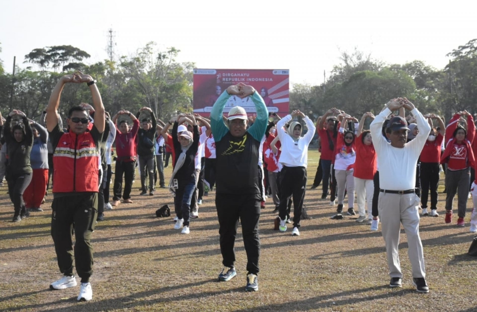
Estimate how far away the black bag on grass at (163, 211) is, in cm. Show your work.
Edges: (155, 211), (170, 211)
True size ≈ 34.4 cm
Size in the image = 170 − 155 = 15 px
Focal length ≈ 520 px
Distance from the camera = focal length × true size ÷ size in the image = 520 × 34.4 ÷ 15 = 1192.5 cm
